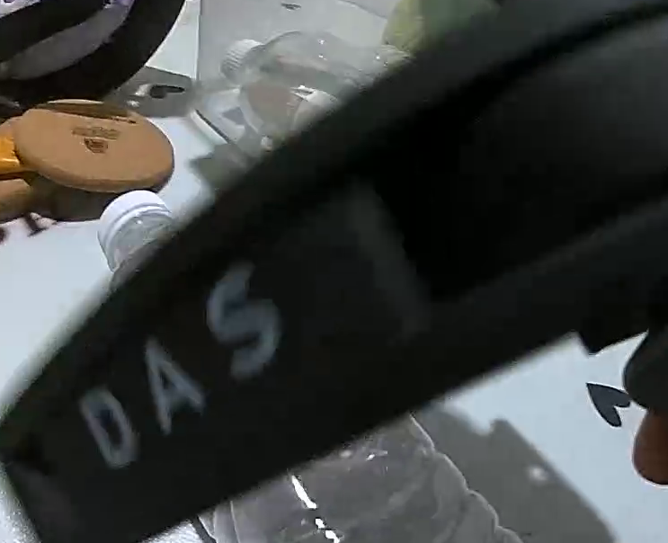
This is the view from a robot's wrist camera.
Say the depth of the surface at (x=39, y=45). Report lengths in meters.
0.296
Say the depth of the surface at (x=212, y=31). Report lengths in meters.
0.332
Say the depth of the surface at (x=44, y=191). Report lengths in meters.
0.269
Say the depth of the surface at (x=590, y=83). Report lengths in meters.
0.028
